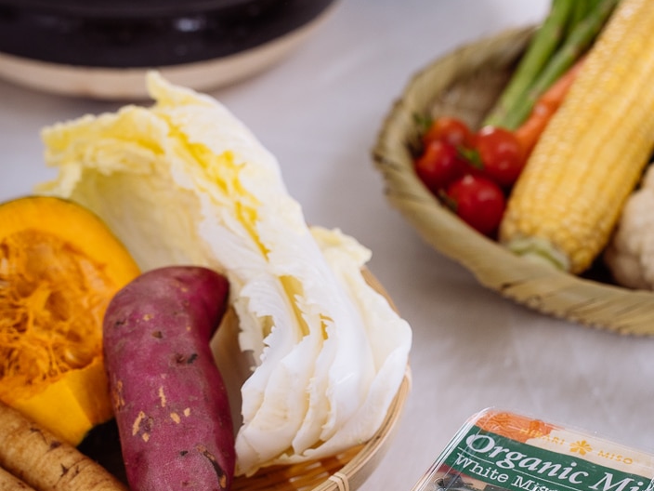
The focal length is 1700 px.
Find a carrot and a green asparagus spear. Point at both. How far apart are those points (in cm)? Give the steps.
Carrot: pixel (545, 109), depth ≈ 97.0 cm
Green asparagus spear: pixel (554, 17), depth ≈ 102.3 cm
Gap in the image plane ≈ 6.2 cm
Depth gap = 102.3 - 97.0 = 5.3 cm
Total distance = sqrt(gap in the image plane^2 + depth gap^2) = sqrt(6.2^2 + 5.3^2) = 8.2 cm
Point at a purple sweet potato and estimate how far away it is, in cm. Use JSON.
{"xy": [171, 397], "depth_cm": 70.9}
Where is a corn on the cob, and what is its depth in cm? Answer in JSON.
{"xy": [612, 113], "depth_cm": 91.4}
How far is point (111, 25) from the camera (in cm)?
93.8
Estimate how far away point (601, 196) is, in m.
0.888
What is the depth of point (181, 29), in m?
0.952
